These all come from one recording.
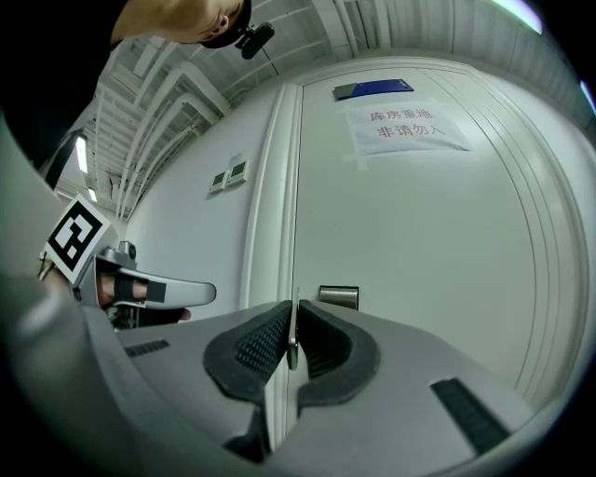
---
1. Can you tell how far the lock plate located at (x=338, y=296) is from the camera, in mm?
about 226 mm
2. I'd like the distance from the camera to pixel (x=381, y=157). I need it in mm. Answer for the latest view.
about 263 mm
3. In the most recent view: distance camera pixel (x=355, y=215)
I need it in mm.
about 259 mm
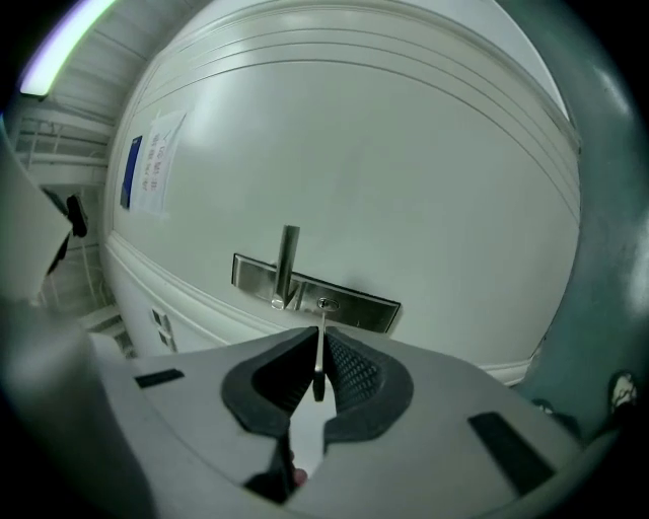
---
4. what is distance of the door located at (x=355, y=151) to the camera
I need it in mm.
about 212 mm
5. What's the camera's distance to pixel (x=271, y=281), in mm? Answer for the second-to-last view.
about 281 mm
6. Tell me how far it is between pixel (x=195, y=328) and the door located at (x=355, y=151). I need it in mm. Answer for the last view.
about 526 mm
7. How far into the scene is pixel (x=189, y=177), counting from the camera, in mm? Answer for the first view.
about 689 mm
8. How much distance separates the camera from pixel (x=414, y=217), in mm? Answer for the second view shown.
about 220 mm
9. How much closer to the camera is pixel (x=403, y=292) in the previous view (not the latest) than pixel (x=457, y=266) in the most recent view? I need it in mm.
32 mm
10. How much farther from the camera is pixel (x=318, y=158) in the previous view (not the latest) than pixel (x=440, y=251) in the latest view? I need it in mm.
106 mm
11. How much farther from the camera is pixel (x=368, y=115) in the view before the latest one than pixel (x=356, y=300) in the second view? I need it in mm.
54 mm
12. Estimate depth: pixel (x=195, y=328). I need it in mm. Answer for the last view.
about 301 mm
